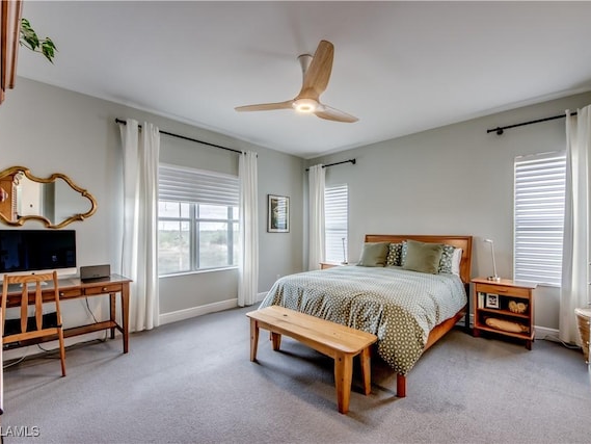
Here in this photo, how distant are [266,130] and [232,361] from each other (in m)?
3.14

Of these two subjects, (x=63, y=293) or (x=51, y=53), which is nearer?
(x=51, y=53)

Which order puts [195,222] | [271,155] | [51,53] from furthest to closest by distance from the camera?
[271,155], [195,222], [51,53]

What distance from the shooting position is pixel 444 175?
4.00 metres

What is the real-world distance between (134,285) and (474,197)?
14.4 feet

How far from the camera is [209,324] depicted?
3758 mm

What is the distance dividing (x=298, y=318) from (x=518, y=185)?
3.06 metres

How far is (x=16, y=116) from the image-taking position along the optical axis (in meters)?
2.80

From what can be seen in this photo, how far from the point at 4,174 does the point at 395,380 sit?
3.96 meters

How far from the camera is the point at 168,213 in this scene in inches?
156

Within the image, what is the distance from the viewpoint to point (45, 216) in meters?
2.98

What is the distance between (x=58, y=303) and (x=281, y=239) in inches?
135

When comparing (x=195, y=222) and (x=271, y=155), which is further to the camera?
(x=271, y=155)

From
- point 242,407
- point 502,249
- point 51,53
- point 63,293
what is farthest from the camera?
point 502,249

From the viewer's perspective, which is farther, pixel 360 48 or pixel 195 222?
pixel 195 222

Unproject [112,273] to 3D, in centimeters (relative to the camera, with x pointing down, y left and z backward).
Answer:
(58, 206, -328)

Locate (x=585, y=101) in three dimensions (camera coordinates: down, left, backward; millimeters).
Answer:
(-1281, -3081, -3006)

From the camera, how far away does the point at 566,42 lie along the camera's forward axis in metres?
2.22

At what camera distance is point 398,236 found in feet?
14.3

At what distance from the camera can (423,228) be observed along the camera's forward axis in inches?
165

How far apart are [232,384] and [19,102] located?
130 inches

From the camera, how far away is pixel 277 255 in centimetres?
533

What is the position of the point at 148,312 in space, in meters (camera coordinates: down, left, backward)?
(1.10, 1.80, -3.55)
